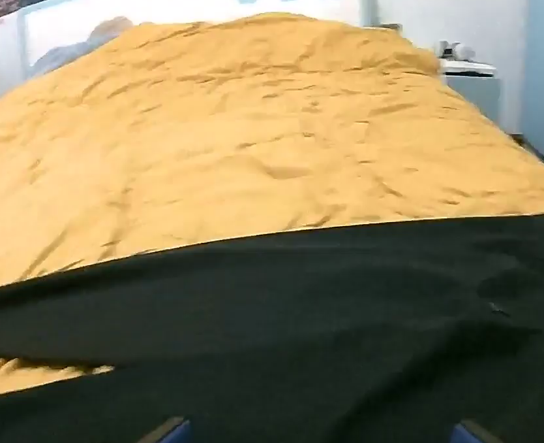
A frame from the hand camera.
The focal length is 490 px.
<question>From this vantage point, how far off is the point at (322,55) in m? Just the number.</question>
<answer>1.53</answer>
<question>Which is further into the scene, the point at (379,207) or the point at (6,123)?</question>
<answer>point at (6,123)</answer>
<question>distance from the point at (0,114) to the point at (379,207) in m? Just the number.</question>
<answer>1.27</answer>
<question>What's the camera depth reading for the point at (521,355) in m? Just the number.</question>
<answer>0.30</answer>
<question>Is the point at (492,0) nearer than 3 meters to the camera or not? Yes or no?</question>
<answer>yes</answer>
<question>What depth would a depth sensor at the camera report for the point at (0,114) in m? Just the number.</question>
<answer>1.32</answer>
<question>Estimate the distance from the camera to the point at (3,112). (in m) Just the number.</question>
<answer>1.34</answer>
